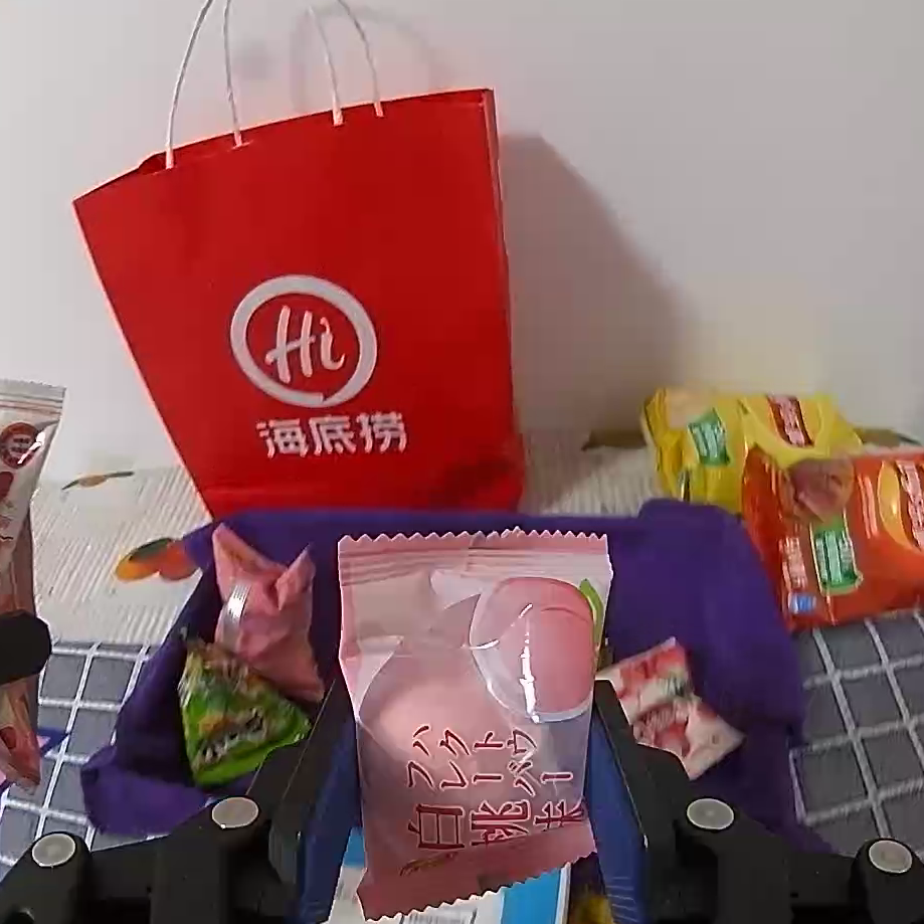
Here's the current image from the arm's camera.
Which is nearer to us in this shot, the red paper bag seen at column 301, row 279 or the pink peach snack pack seen at column 469, row 645?
1) the red paper bag 2) the pink peach snack pack
2)
will need to grip the pink peach snack pack seen at column 469, row 645, how wide is it
1) 0.04 metres 2) 0.08 metres 3) 0.18 metres 4) 0.38 metres
1)
What's the distance between the red paper bag seen at column 301, row 279 and the pink peach snack pack seen at column 469, row 645?
1) 0.14 metres 2) 0.07 metres 3) 0.25 metres
3)
